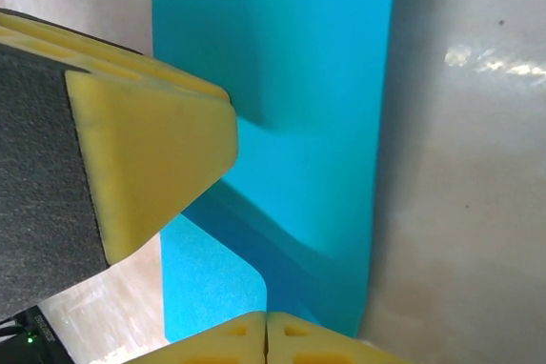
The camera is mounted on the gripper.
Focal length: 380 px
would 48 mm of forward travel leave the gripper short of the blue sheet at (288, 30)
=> No.
